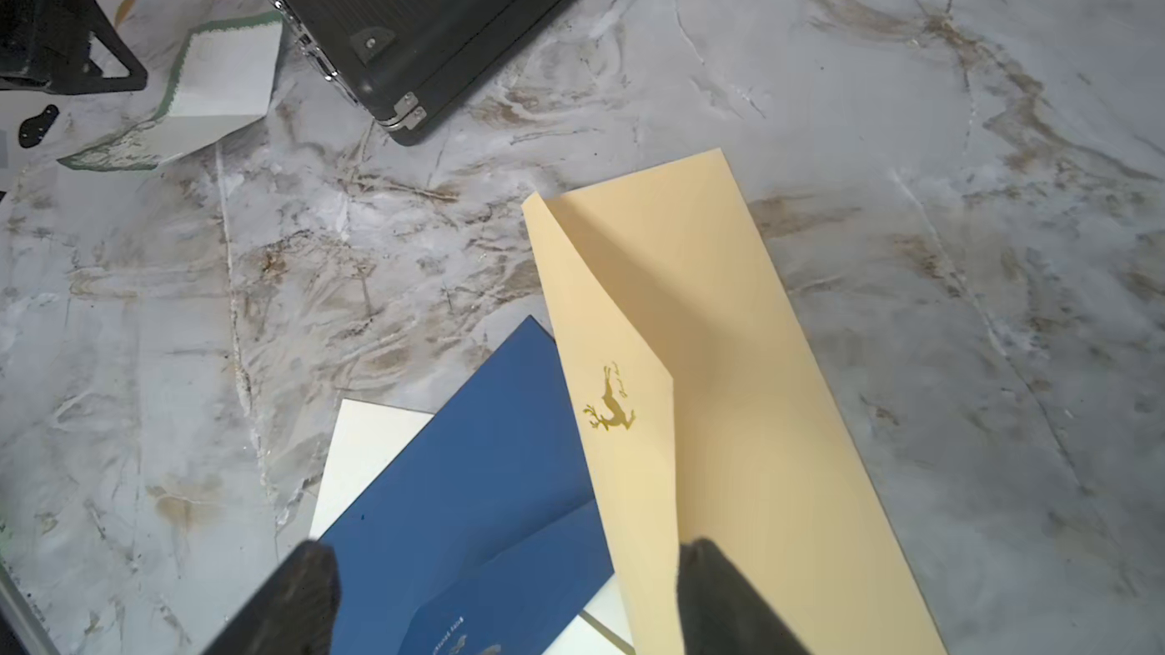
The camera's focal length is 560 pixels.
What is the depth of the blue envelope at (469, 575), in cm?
26.2
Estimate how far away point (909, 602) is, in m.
0.212
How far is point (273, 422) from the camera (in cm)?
33.6
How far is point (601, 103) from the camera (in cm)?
33.2
